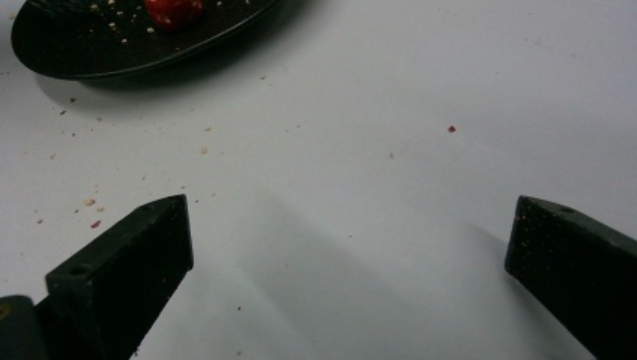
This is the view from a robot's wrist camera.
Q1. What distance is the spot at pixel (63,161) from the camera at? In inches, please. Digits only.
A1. 6.5

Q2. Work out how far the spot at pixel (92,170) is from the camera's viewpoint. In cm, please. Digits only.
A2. 15.7

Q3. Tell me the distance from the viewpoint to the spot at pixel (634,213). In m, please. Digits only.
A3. 0.100

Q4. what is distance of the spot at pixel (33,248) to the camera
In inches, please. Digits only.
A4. 5.4

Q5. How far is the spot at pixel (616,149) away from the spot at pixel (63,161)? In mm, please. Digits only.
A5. 238

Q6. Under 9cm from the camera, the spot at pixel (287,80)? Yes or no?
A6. No.

